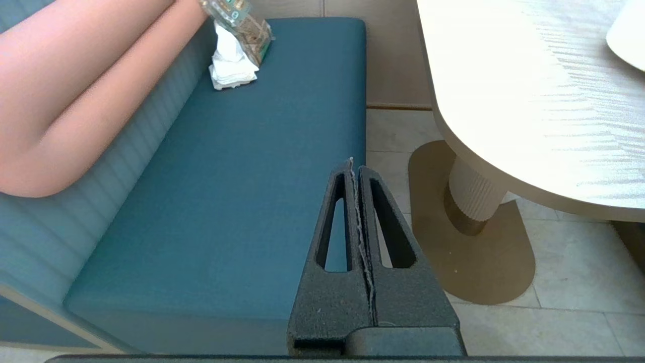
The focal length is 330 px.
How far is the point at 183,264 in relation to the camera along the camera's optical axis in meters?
0.614

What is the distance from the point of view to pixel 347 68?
105.6 cm

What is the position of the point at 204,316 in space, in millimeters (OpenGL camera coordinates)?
(-204, -233, -567)

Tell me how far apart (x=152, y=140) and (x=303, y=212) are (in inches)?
17.46

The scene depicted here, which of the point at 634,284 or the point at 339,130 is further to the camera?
the point at 634,284

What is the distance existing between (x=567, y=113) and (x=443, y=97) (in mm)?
148

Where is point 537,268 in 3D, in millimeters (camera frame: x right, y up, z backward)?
(720, -288, -1084)

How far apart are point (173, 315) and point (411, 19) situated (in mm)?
1356

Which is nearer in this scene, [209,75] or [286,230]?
[286,230]

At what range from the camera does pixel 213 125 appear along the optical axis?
0.881 meters

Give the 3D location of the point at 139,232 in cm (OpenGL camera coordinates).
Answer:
(-37.0, -10.2, -66.4)

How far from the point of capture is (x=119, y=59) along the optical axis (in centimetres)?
65.7

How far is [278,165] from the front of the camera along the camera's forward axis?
0.769 meters

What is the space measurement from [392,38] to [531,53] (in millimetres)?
1042

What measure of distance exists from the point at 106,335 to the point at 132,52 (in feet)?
1.969

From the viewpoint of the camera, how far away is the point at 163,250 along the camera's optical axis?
2.084ft

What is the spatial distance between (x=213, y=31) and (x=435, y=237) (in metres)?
1.020

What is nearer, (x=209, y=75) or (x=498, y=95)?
(x=498, y=95)

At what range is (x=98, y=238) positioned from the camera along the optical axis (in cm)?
66.5

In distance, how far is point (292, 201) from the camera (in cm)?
69.6

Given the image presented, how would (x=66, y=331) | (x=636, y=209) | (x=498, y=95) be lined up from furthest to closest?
(x=66, y=331)
(x=498, y=95)
(x=636, y=209)

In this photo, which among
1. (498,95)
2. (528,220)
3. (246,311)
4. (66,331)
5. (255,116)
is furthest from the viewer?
(528,220)

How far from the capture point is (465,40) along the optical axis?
529 mm
